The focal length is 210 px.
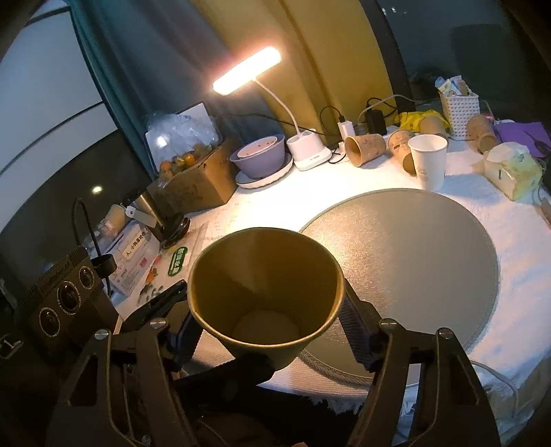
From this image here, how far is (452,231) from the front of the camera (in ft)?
0.69

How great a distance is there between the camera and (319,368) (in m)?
0.17

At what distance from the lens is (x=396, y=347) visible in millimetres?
57

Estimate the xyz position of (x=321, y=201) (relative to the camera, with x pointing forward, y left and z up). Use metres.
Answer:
(0.403, -0.094, 0.046)

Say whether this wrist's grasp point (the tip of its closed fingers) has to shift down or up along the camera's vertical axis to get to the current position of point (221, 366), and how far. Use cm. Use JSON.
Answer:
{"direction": "down", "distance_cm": 2.3}

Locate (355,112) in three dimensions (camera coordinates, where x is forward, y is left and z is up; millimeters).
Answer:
(474, -218, 299)

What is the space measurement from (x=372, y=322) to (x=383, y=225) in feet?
0.81

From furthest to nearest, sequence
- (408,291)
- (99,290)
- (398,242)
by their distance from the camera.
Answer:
(398,242) → (408,291) → (99,290)

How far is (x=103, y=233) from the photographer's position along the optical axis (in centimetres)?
40.0

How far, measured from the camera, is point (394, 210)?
11.59 inches

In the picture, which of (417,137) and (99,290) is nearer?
(99,290)

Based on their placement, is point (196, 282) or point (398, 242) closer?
point (196, 282)

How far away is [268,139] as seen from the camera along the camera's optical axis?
1.908 feet

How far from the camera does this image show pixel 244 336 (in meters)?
0.12

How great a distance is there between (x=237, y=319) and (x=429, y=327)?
7.23 inches

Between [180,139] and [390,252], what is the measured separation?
0.60 m

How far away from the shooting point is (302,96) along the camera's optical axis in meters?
0.47

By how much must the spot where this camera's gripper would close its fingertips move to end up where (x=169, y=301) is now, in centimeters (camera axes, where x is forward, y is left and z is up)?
(2.6, 8.7, -2.8)

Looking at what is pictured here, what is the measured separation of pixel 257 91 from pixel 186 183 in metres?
0.32

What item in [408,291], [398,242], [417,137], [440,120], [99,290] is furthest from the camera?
[440,120]

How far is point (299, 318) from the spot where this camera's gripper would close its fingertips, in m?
0.03

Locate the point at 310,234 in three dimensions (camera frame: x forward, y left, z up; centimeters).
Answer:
(33.9, -6.1, -1.5)

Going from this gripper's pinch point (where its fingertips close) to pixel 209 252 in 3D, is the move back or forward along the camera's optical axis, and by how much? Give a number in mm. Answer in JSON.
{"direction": "back", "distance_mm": 27}

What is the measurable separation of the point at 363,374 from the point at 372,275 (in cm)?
11.9

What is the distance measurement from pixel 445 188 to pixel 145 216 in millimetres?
655

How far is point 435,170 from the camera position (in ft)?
0.84

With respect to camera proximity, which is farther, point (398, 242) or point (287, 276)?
point (398, 242)
